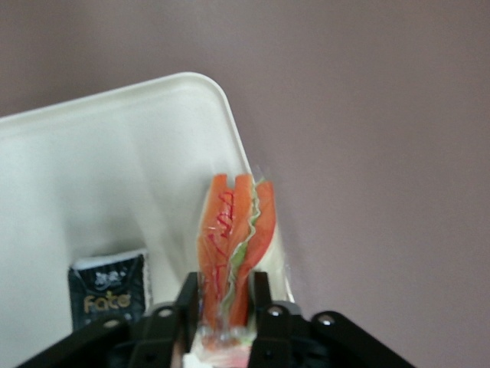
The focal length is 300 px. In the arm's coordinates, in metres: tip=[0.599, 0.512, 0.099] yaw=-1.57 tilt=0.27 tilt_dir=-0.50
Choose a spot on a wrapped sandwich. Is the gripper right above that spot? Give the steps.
Wrapped sandwich: pixel (233, 231)
Spot straight below the gripper: (229, 285)
Offset right in the picture ≈ 0.003 m
Offset up in the picture ≈ 0.028 m
Picture right, in the arm's axes = (cos(yaw), sin(yaw)) = (cos(-1.57), sin(-1.57)) = (0.001, -1.000)
Picture up, in the arm's axes = (-sin(yaw), cos(yaw)) = (1.000, 0.001)
Move = offset right * picture right + offset up * picture up = 0.003 * (0.001, -1.000) + 0.028 * (1.000, 0.001) = (0.028, -0.003) m
New position = tip + move = (0.599, 0.512) + (0.028, -0.003) = (0.627, 0.509) m
Distance to move = sqrt(0.028^2 + (-0.003)^2) = 0.028 m
Lined up (within 0.02 m)? 0.028 >= 0.02, so no
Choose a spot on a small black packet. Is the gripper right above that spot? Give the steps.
Small black packet: pixel (108, 294)
Spot straight below the gripper: (229, 285)
Offset right in the picture ≈ -0.086 m
Offset up in the picture ≈ -0.020 m
Picture right, in the arm's axes = (cos(yaw), sin(yaw)) = (cos(-1.57), sin(-1.57)) = (0.001, -1.000)
Picture up, in the arm's axes = (-sin(yaw), cos(yaw)) = (1.000, 0.001)
Move = offset right * picture right + offset up * picture up = -0.086 * (0.001, -1.000) + (-0.020) * (1.000, 0.001) = (-0.020, 0.086) m
New position = tip + move = (0.599, 0.512) + (-0.020, 0.086) = (0.579, 0.598) m
Distance to move = sqrt((-0.020)^2 + 0.086^2) = 0.088 m
Lined up (within 0.02 m)? 0.088 >= 0.02, so no
